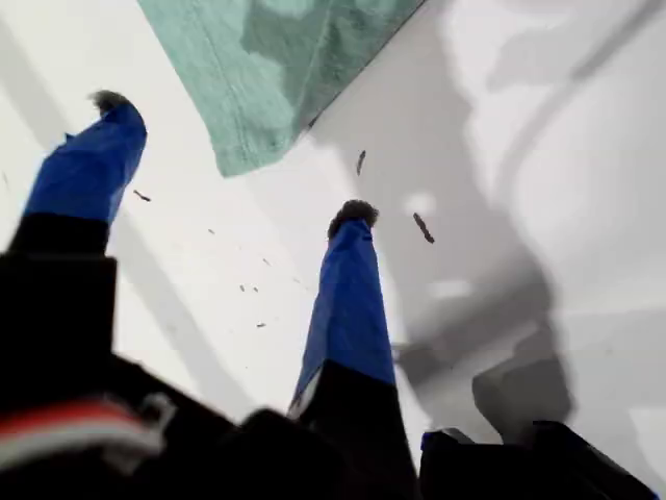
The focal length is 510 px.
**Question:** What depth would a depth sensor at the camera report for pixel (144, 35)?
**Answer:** 8.4 inches

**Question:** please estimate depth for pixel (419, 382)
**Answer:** 10.1 inches

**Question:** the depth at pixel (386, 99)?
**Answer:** 7.5 inches

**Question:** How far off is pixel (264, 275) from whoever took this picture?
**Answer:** 10.1 inches

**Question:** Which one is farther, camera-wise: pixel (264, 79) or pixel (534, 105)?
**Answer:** pixel (264, 79)

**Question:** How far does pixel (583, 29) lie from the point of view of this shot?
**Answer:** 6.2 inches

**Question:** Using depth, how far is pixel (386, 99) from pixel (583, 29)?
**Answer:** 2.6 inches

